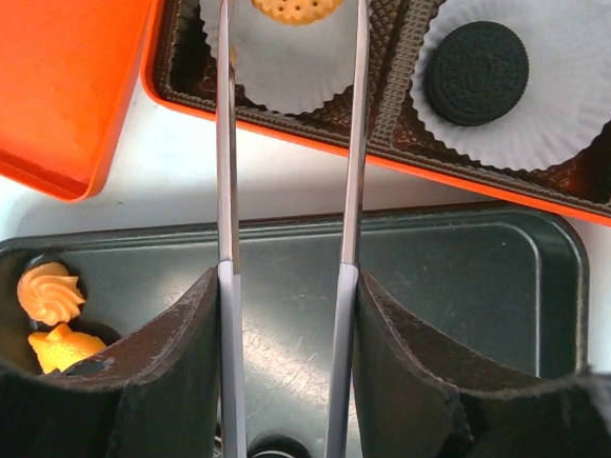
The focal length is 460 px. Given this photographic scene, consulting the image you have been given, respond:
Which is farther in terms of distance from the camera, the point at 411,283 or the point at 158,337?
the point at 411,283

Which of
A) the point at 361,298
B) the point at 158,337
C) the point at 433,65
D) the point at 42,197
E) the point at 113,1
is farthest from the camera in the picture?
the point at 42,197

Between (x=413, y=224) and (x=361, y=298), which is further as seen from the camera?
(x=413, y=224)

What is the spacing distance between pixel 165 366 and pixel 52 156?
0.787ft

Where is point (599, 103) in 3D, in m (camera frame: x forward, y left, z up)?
(0.204, -0.131, 0.056)

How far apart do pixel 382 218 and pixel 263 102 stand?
8.2 cm

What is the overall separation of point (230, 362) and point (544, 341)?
20.2 cm

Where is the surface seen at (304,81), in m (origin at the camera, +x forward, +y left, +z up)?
(0.224, 0.000, 0.073)

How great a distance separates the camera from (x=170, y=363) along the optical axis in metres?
0.073

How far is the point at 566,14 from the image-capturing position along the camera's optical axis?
0.204 metres

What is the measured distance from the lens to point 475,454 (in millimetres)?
50

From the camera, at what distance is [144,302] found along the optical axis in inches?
10.99

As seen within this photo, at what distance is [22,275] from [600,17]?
34.0 cm

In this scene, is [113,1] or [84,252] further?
[84,252]

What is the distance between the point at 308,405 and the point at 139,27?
23.9 cm

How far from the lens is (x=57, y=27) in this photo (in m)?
0.246

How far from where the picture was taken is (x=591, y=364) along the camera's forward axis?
0.836ft

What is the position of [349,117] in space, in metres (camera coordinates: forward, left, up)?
(0.226, -0.022, 0.056)

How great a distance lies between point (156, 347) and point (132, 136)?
0.666 feet

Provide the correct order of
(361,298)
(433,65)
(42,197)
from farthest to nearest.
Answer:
(42,197) > (433,65) > (361,298)

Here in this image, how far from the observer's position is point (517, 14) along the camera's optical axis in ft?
0.680

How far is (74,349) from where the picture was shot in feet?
0.907

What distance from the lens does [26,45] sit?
0.250 meters
